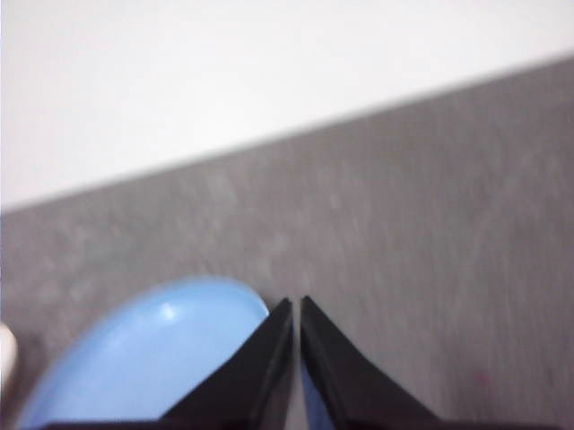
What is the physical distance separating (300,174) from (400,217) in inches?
7.91

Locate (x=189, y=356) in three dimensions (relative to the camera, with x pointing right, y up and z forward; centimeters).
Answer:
(-8.7, -11.9, 33.8)

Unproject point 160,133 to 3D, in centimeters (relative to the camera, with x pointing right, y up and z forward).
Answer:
(-24.9, 15.0, 75.8)

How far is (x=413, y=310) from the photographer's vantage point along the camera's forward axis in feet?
1.014

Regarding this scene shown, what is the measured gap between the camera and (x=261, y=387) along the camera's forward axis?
0.247ft

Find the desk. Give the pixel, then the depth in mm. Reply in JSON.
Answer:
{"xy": [430, 197], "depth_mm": 432}

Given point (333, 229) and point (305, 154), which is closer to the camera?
point (333, 229)

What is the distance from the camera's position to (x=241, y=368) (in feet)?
0.268

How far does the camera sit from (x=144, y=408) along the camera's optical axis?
301 millimetres

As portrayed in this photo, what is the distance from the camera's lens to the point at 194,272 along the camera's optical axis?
0.446 metres

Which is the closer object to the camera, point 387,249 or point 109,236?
point 387,249

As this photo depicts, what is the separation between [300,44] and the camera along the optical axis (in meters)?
0.660

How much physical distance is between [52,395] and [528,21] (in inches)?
30.19

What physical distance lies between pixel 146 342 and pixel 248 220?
197 mm

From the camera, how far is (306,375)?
107mm

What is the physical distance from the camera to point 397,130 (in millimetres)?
607

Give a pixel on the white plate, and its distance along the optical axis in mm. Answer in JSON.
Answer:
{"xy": [6, 355], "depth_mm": 386}

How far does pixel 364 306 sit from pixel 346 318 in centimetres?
1.8

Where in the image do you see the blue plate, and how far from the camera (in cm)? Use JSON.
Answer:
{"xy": [152, 349], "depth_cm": 35.3}

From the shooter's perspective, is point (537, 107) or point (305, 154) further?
point (305, 154)
